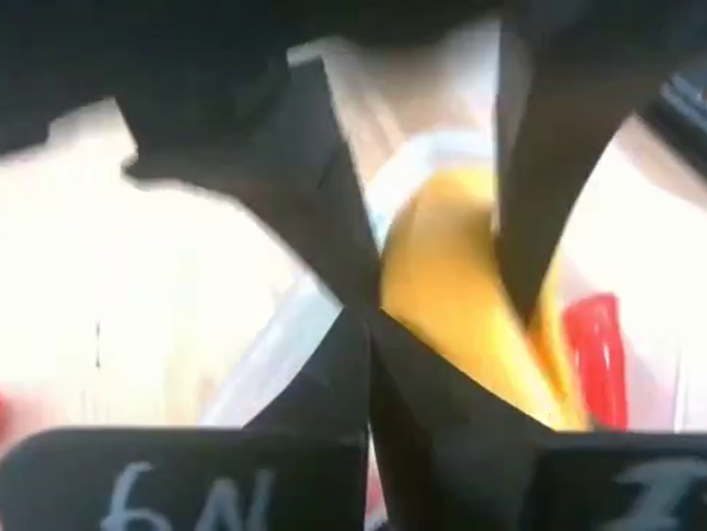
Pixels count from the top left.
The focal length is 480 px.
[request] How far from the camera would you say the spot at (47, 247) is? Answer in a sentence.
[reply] It's roughly 22.3 cm from the lens.
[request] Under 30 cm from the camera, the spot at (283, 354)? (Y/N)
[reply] Y
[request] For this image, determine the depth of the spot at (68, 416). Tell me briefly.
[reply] Looks like 17.4 cm.
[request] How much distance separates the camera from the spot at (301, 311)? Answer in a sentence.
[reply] It's 21.2 cm away.
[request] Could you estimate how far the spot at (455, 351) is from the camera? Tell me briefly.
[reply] Close to 10.6 cm.
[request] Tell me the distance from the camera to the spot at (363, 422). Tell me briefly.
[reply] 6.0 cm, roughly.
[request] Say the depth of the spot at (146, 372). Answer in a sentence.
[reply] It's about 18.8 cm away.
